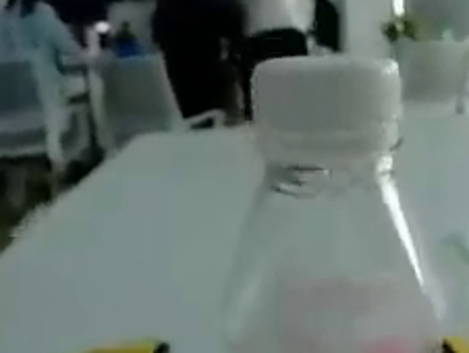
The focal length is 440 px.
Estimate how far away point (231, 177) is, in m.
0.589
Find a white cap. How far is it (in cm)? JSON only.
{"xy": [326, 109], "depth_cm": 8.6}
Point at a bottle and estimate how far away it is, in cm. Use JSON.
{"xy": [335, 304], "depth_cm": 8.5}
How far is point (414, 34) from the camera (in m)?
3.370
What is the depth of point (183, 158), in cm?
69.7
